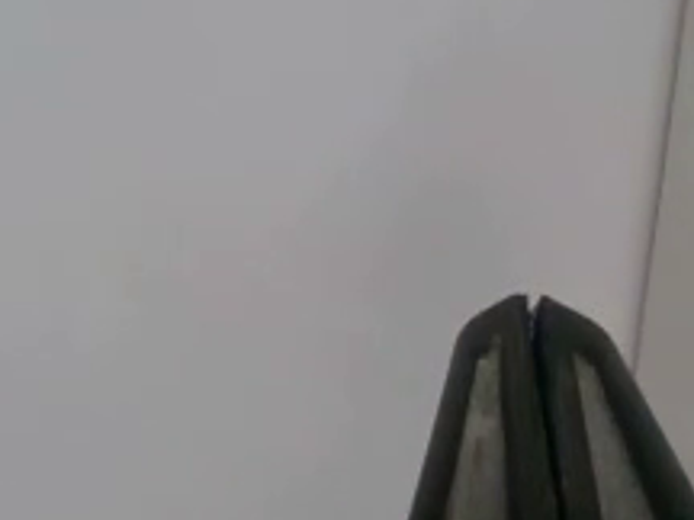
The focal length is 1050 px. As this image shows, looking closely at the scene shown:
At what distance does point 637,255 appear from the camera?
621 millimetres

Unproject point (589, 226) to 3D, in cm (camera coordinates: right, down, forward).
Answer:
(14.2, -2.0, 60.8)

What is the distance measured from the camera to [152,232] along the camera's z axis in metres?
0.604

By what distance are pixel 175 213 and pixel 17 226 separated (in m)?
0.086

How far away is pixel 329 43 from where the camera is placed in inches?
21.44

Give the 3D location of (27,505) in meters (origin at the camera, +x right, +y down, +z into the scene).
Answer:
(-0.215, 0.168, 0.723)

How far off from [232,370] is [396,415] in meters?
0.111

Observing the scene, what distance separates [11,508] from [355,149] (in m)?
0.358

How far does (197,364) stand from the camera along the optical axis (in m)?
0.657

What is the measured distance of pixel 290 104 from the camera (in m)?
0.562

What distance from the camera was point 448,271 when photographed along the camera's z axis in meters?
0.623

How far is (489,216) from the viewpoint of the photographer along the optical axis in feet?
1.974

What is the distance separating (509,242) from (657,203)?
0.088m

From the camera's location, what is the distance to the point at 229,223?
60.1 cm

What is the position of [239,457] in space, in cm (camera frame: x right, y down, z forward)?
(-7.0, 13.3, 70.4)

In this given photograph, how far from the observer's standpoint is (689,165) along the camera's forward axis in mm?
534
